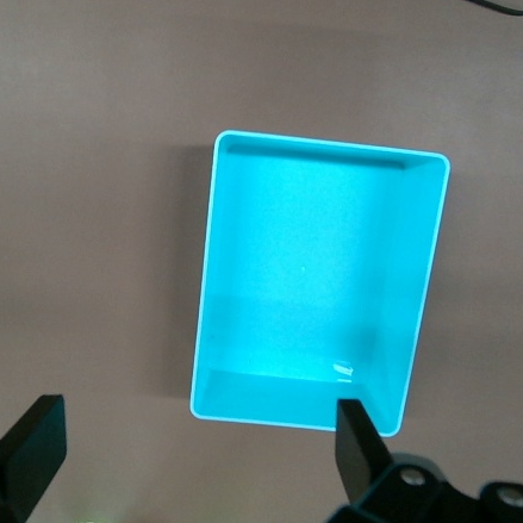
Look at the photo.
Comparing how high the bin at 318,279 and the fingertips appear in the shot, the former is higher.
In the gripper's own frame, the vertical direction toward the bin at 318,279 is down.
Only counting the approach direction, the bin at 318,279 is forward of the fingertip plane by 39.7 centimeters.
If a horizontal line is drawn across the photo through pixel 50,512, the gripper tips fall above it.
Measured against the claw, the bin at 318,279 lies right.
